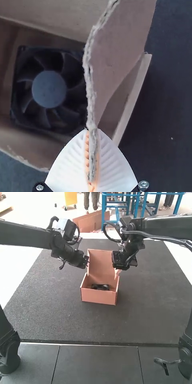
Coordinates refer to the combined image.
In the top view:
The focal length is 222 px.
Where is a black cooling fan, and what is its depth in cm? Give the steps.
Location: (49, 93)
Endpoints: (46, 129), (54, 49)
Span in the image = √((54 − 46)² + (129 − 49)²) = 80 px
True span ≈ 9.2 cm
Distance from the camera = focal length × true span ÷ span in the image = 222 × 9.2 ÷ 80 = 25.5 cm
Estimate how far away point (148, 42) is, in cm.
24.3
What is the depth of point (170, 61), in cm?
23.9
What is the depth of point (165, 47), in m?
0.239
